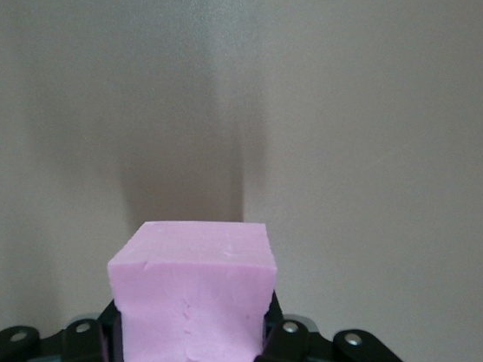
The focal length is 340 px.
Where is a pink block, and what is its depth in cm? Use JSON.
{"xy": [192, 282], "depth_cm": 12.5}
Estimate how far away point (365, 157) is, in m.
0.220
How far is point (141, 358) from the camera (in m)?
0.129
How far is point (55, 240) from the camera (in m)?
0.216
